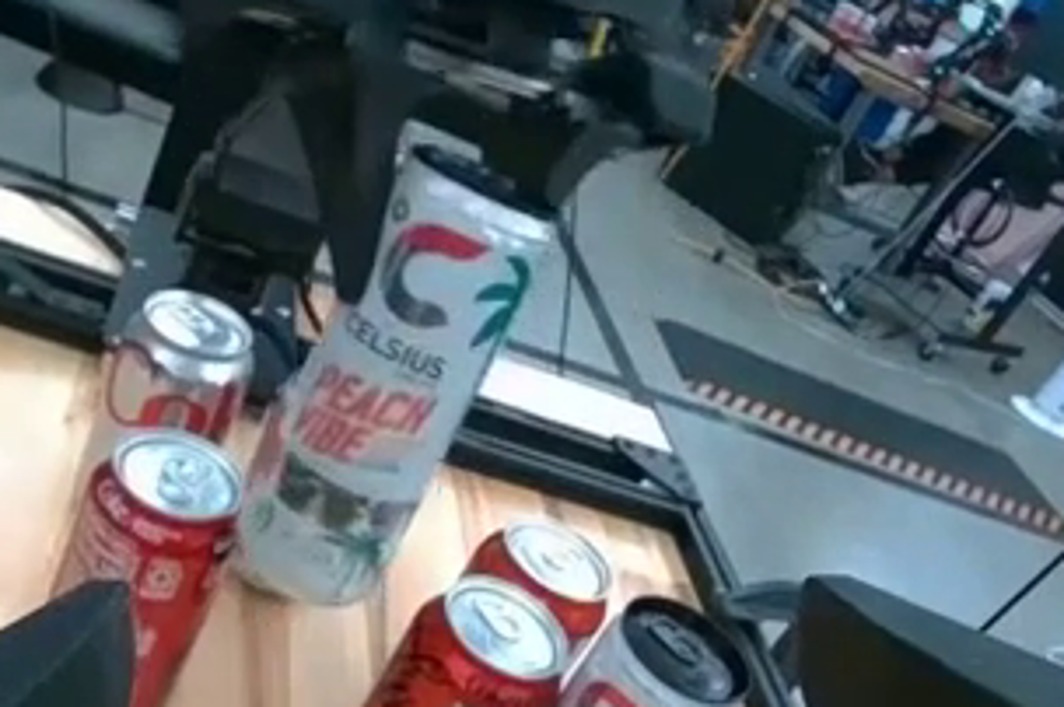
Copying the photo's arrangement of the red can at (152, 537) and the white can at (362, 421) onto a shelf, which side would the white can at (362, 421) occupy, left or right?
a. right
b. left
a
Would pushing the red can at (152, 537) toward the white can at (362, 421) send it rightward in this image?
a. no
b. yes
b
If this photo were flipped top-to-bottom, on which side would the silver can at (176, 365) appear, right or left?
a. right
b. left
b
